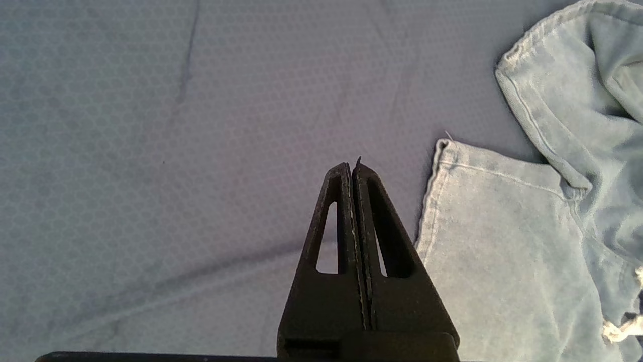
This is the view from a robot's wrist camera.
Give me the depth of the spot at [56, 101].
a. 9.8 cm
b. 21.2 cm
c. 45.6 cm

b

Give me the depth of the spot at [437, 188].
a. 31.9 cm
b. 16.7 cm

a

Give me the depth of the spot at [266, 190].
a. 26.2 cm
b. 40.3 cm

a

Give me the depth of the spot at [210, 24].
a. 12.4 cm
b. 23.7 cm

b

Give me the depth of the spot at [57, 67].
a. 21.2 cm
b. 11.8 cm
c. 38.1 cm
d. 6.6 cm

a

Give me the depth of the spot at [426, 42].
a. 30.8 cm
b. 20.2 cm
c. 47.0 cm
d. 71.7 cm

a

